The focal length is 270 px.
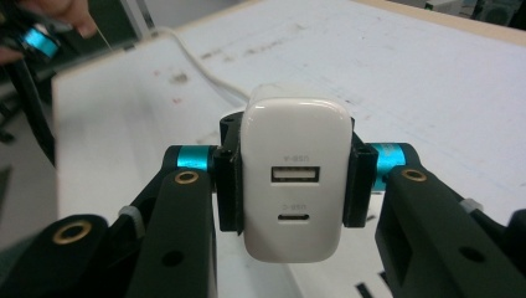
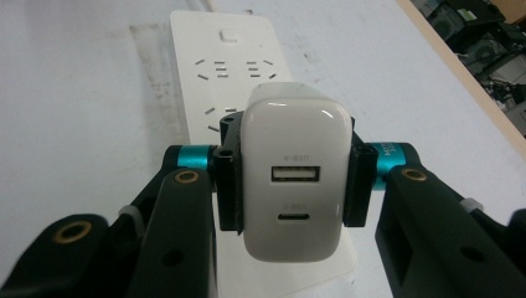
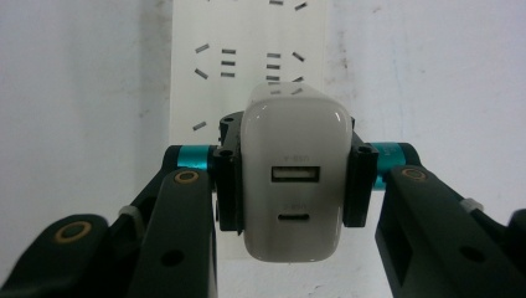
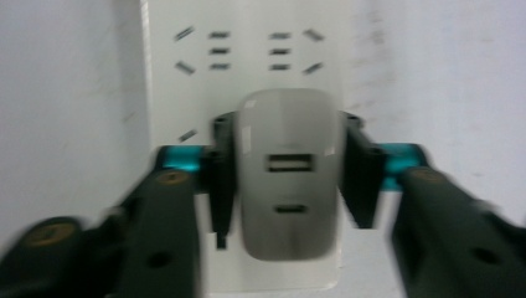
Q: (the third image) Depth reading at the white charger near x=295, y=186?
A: 3.3 in
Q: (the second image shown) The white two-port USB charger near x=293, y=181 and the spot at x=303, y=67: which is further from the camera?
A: The spot at x=303, y=67
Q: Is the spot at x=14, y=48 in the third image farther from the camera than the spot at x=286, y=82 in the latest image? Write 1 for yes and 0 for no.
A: 1
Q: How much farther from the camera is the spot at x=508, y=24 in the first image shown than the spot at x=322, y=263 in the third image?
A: 39.2 in
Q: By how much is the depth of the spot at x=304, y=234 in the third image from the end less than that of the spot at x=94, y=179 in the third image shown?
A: 3.1 in
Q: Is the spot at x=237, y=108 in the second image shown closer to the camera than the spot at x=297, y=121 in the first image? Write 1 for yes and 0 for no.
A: 0
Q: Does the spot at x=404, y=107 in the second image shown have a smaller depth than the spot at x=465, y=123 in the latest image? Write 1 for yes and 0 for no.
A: 0
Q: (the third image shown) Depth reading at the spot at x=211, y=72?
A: 5.8 in
